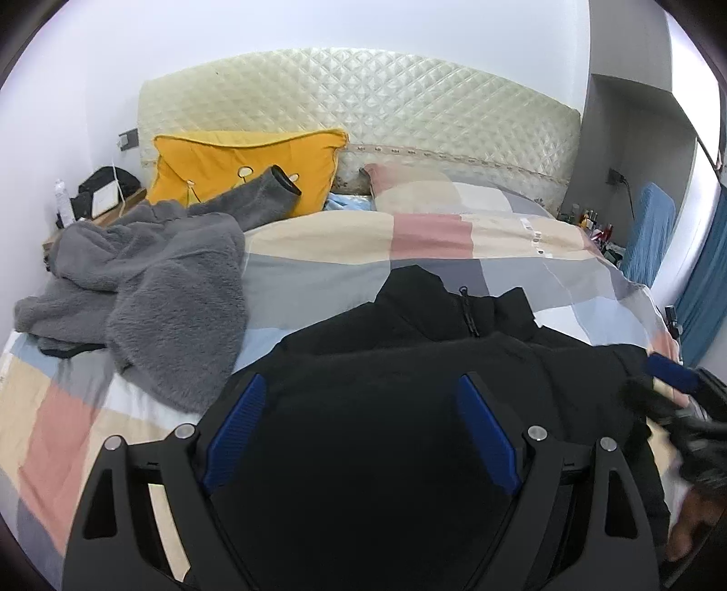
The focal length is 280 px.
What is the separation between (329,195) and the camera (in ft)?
2.476

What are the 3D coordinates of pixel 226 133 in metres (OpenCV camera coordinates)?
(-0.411, -0.509, 0.679)

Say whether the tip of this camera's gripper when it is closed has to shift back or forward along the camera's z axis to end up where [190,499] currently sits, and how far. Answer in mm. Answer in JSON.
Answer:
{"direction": "back", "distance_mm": 86}

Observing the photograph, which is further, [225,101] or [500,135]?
[500,135]

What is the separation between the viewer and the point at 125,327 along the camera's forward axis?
24.3 cm

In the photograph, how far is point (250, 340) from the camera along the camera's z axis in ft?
1.163

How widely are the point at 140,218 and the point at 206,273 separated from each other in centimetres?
34.8

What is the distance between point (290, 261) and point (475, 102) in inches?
32.13

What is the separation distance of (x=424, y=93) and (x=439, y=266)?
63.4 cm

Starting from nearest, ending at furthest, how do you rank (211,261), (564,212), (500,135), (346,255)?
1. (211,261)
2. (346,255)
3. (500,135)
4. (564,212)

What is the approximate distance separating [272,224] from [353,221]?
15.8 cm

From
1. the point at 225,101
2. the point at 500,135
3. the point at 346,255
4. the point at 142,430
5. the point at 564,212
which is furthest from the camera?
the point at 564,212

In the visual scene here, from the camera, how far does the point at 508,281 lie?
47.6 cm

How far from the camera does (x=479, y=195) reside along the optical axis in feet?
2.287

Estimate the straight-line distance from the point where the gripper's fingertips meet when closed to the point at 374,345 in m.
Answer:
0.147

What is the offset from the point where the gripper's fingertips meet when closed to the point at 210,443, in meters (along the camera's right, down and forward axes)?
(-0.044, 0.008, -0.064)

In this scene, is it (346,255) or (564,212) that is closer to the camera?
(346,255)

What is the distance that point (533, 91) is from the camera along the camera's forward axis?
653mm

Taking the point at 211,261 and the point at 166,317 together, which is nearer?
the point at 166,317

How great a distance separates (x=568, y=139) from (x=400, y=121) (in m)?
0.713

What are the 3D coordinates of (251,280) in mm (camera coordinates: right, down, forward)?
(-174, -31, 428)

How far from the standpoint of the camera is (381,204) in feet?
2.272

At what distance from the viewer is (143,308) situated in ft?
0.864

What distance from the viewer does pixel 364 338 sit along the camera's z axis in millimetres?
280

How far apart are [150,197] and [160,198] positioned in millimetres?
54

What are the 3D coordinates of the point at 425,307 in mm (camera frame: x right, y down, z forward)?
(75, 8, 315)

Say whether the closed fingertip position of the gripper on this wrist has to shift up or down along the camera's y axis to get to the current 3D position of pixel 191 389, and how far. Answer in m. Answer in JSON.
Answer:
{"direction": "down", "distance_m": 0.066}
